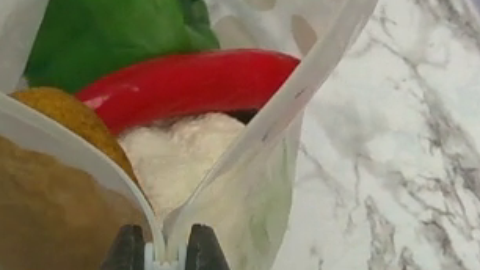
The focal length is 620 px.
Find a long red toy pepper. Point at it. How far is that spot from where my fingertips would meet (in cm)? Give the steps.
Where the fingertips would meet: at (173, 240), depth ≈ 14.9 cm
Long red toy pepper: at (200, 83), depth ≈ 24.0 cm
Forward = object depth - fingertip depth = 24.0 - 14.9 = 9.1 cm
Right of the fingertips ≈ 0.7 cm
Down from the fingertips ≈ -4.9 cm
Total distance = sqrt(forward^2 + right^2 + down^2) = sqrt(9.1^2 + 0.7^2 + (-4.9)^2) = 10.4 cm
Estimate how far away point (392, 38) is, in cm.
48.4
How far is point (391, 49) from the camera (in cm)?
47.9
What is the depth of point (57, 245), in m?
0.17
